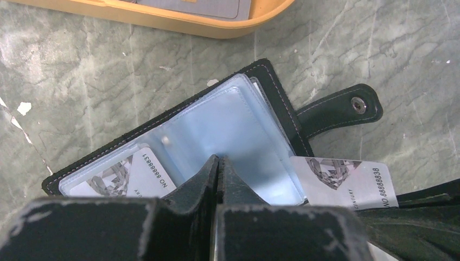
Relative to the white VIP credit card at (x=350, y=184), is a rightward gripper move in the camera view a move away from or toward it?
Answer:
toward
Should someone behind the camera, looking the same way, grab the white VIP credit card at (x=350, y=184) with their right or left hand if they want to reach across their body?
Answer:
left
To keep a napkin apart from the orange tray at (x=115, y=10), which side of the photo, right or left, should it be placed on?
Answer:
right
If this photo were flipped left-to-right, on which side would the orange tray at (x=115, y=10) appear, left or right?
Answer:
right
